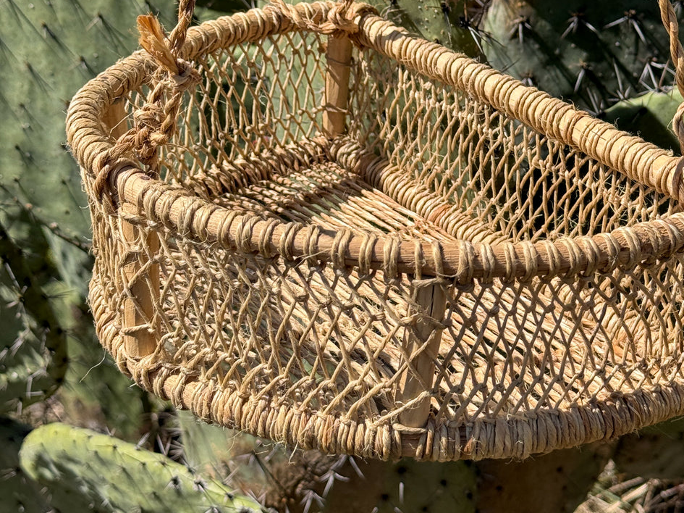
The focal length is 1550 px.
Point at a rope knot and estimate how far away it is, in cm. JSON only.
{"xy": [163, 52], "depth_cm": 87.4}
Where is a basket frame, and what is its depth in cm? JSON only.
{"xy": [413, 256], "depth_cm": 77.4}
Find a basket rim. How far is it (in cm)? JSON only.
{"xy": [393, 252], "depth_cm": 77.4}
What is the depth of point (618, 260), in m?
0.79
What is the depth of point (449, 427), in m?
0.81
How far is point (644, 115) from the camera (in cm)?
108.0
